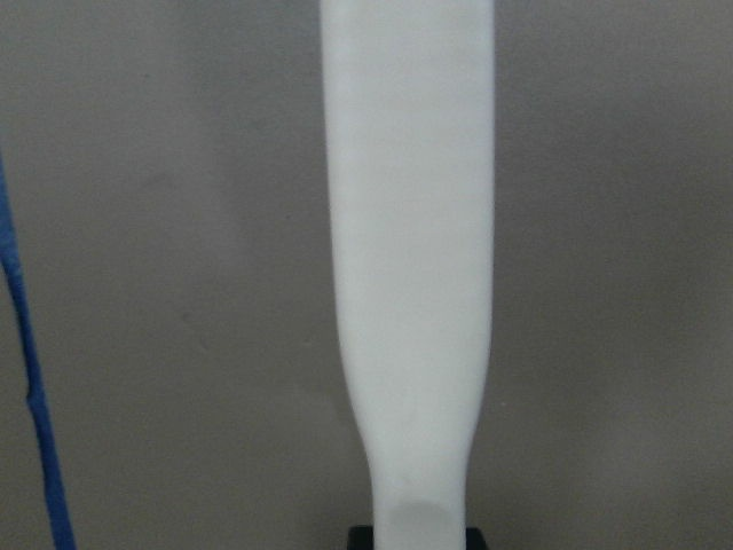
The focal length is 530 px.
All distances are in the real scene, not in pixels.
Prompt: what is distance between the point at (260, 120) and the point at (268, 256)
Response: 5.4 cm

Prompt: Would the point at (85, 29) be farther from the viewpoint than the point at (404, 299)? Answer yes or no.
Response: Yes

Prompt: Tell me the distance from the viewpoint to the point at (351, 471).
Response: 22.5 cm

Prompt: Find the distance between the point at (170, 119) and the camera.
Response: 21.4 cm

Prompt: distance from camera to the point at (260, 120)?
Response: 21.1 cm

Prompt: In this picture, how far from the camera is the point at (573, 342)?
Response: 21.3 cm

